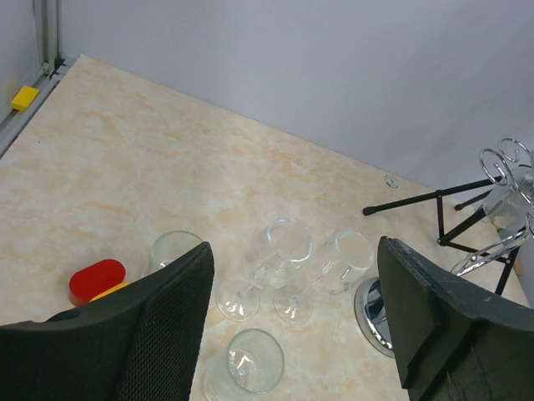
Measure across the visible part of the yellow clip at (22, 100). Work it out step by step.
Physical span: about 4.8 cm
Opposite edges: (15, 109), (32, 88)
Apparent span = sqrt((32 - 15)^2 + (109 - 88)^2) = 27 px
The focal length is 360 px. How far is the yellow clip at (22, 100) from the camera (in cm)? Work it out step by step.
Distance from the camera = focal length * physical span / apparent span = 360 * 4.8 / 27 = 64.0 cm
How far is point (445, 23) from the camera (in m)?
0.656
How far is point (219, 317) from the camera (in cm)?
51.0
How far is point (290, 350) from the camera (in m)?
0.529
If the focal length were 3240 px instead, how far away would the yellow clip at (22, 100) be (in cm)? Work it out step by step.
Distance from the camera = focal length * physical span / apparent span = 3240 * 4.8 / 27 = 576.0 cm
